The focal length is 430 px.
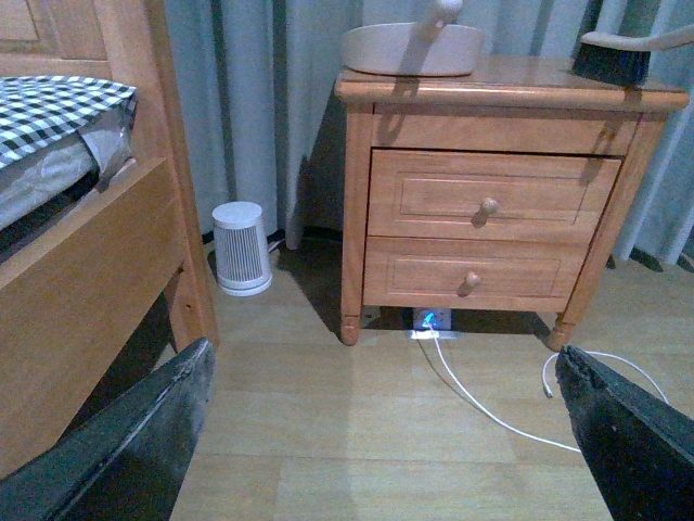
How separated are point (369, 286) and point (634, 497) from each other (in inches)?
28.05

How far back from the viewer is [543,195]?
0.671 meters

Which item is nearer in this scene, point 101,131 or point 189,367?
point 189,367

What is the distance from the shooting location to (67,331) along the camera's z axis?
0.395m

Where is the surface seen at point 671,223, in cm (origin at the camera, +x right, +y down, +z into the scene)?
(73.8, -9.9, 97.2)

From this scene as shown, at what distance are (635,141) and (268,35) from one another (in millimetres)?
732

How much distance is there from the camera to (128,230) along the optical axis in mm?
491

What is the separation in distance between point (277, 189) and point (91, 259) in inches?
28.92

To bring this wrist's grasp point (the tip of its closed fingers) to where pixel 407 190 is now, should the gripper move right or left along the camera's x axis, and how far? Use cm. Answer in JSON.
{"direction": "right", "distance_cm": 8.6}

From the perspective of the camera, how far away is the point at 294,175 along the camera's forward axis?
106.7cm

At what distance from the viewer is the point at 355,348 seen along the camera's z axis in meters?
0.850

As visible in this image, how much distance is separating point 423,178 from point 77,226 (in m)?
0.464

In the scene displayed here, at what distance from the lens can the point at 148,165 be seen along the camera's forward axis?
55.4 cm

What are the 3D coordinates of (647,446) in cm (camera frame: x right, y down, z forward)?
(5.2, 3.1, 7.4)

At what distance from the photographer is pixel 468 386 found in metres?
0.770

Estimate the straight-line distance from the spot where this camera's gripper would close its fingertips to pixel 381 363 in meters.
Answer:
0.737

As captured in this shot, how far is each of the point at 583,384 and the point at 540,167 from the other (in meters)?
0.633

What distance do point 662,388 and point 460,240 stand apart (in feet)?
1.454

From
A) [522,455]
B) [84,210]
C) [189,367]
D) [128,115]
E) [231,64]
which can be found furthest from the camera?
[231,64]

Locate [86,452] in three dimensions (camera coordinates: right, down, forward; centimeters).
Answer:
(-4.1, 2.9, 6.7)

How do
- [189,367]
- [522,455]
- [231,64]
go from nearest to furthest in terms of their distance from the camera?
1. [189,367]
2. [522,455]
3. [231,64]

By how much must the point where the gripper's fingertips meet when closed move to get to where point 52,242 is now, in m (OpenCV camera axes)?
(-0.266, -0.042, 0.273)

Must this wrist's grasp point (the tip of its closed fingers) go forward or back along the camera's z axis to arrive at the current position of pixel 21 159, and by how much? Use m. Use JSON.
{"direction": "forward", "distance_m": 0.271}

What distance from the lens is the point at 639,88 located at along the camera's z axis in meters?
0.588

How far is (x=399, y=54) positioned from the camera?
0.595 m

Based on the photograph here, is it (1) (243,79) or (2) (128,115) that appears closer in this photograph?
(2) (128,115)

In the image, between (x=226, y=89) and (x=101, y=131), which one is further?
(x=226, y=89)
